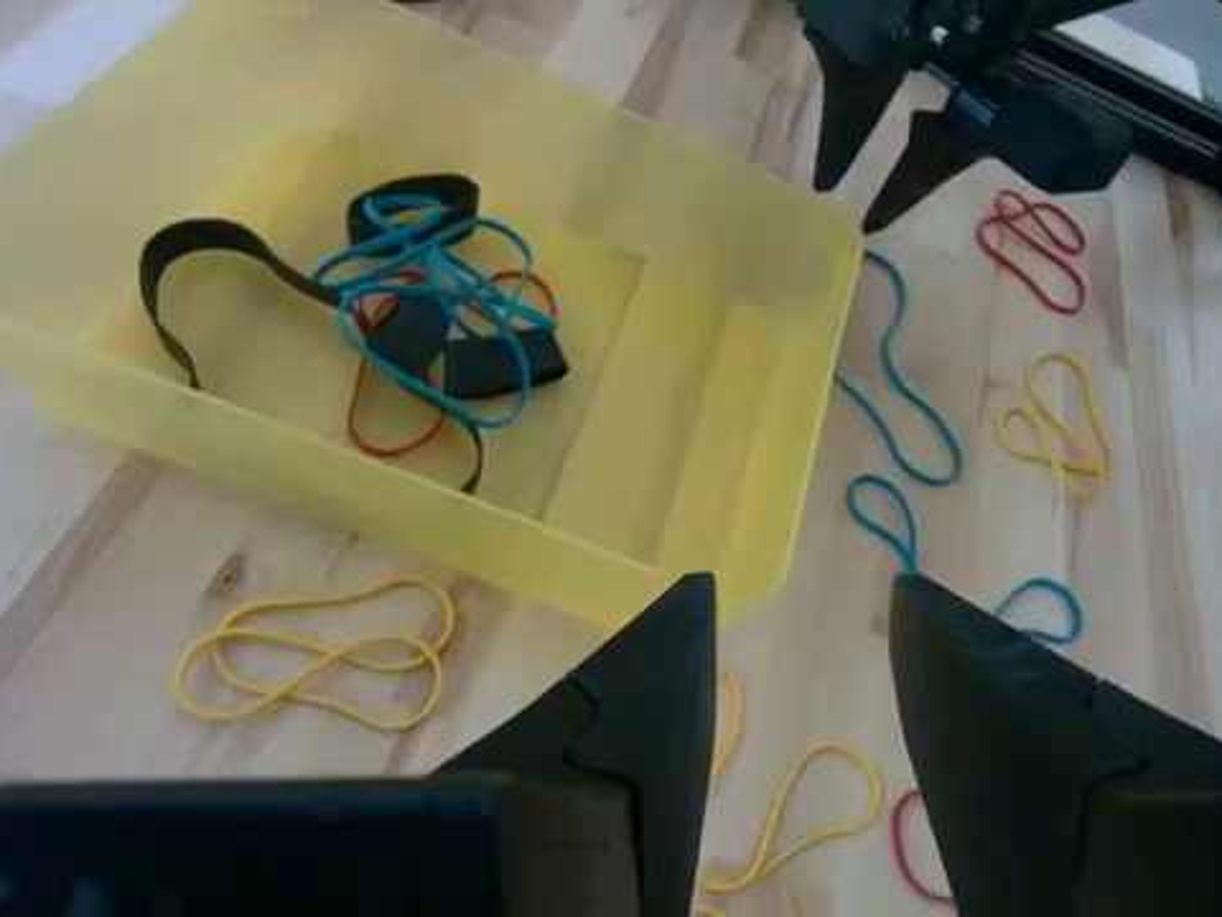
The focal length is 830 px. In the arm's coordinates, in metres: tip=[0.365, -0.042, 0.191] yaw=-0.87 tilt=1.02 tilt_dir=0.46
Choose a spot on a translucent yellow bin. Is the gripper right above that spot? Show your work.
Translucent yellow bin: pixel (281, 103)
Spot straight below the gripper: (558, 859)
Offset right in the picture ≈ -0.155 m
Offset up in the picture ≈ 0.272 m
Picture right, in the arm's axes = (cos(yaw), sin(yaw)) = (cos(-0.87), sin(-0.87)) = (0.645, -0.764)
Picture up, in the arm's axes = (-sin(yaw), cos(yaw)) = (0.764, 0.645)
Move = offset right × picture right + offset up × picture up = -0.155 × (0.645, -0.764) + 0.272 × (0.764, 0.645) = (0.108, 0.294) m
New position = tip + move = (0.365, -0.042) + (0.108, 0.294) = (0.473, 0.252) m
Length of the move = √(0.108² + 0.294²) = 0.313 m
Lined up (within 0.02 m)? 0.313 ≥ 0.02, so no
